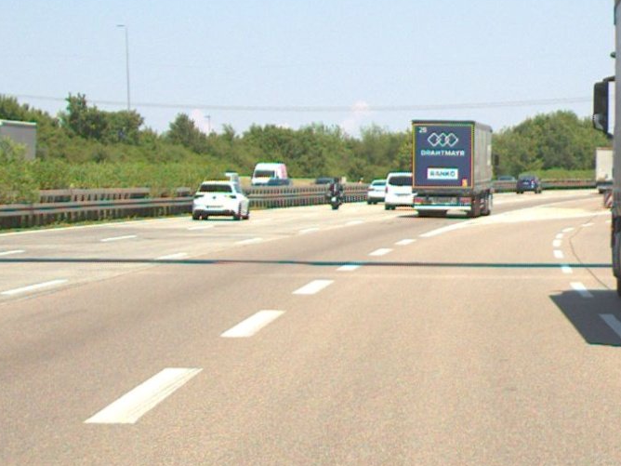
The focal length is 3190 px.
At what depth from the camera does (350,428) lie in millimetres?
19745

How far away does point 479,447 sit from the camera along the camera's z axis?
18546 millimetres

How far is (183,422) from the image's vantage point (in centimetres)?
2027

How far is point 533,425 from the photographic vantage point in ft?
66.3

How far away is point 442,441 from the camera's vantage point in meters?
18.9

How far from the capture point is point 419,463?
17483 millimetres

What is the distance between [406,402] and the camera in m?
22.2

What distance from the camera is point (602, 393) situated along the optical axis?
2321cm

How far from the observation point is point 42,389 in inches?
916
